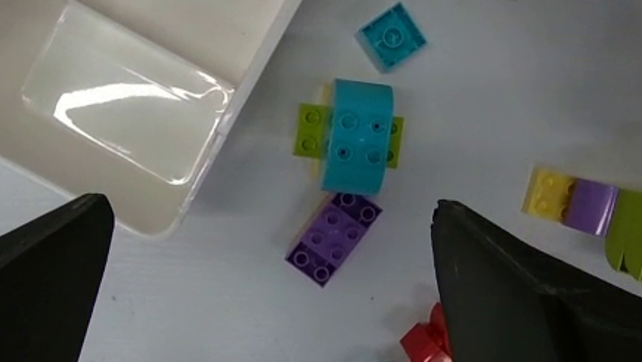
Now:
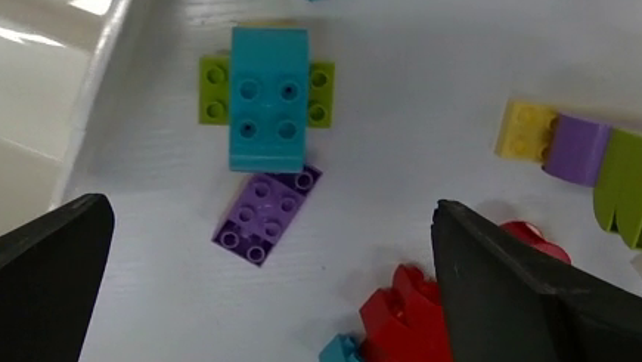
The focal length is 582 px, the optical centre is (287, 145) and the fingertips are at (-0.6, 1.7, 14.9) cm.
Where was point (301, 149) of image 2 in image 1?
[381, 175]
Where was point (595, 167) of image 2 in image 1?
[606, 221]
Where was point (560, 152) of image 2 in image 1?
[576, 209]
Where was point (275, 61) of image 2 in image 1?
[368, 103]
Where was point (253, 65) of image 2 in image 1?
[352, 104]
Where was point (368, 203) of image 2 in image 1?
[416, 243]
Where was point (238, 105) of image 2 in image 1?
[338, 133]
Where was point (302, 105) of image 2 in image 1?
[386, 139]
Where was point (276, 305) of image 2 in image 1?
[330, 327]
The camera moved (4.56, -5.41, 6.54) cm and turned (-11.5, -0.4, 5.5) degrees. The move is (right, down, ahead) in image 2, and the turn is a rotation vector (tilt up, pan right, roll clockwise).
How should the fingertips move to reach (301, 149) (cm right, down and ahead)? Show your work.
Same point in image 1: (381, 175)
Lens distortion: small
Without the rotation = (381, 175) rotated by (11.5, 0.4, -5.5) degrees = (383, 48)
Parallax in y = 48 - 149 = -101 px
Pixels from centre = 48 - 145 = -97 px
Depth = (focal length × move down - pixels from centre × move ahead) / parallax = (582 × (-5.41) - (-97) × 6.54) / (-101) = (-3148.62 - (-634.38)) / (-101) = -2514.24 / (-101) = 24.9 cm
Right of the camera = (x - centre x) × depth / focal length = (301 - 287) × 24.9 / 582 = 0.6 cm
Down from the camera = (y - centre y) × depth / focal length = (149 - 145) × 24.9 / 582 = 0.2 cm
From the fingertips = (right, down, depth) - fingertips = (0.6, 0.2, 24.9) - (-0.6, 1.7, 14.9) = (1.2, -1.5, 10.0) cm
Between the fingers? no
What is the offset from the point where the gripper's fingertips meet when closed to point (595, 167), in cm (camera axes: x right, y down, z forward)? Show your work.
Same point in image 1: (606, 221)
Lens distortion: small
Without the rotation = (606, 221) rotated by (11.5, 0.4, -5.5) degrees = (611, 73)
Parallax in y = 73 - 167 = -94 px
Pixels from centre = 73 - 145 = -72 px
Depth = (focal length × move down - pixels from centre × move ahead) / parallax = (582 × (-5.41) - (-72) × 6.54) / (-94) = (-3148.62 - (-470.88)) / (-94) = -2677.74 / (-94) = 28.5 cm
Right of the camera = (x - centre x) × depth / focal length = (595 - 287) × 28.5 / 582 = 15.1 cm
Down from the camera = (y - centre y) × depth / focal length = (167 - 145) × 28.5 / 582 = 1.1 cm
From the fingertips = (right, down, depth) - fingertips = (15.1, 1.1, 28.5) - (-0.6, 1.7, 14.9) = (15.7, -0.6, 13.6) cm
Between the fingers? no
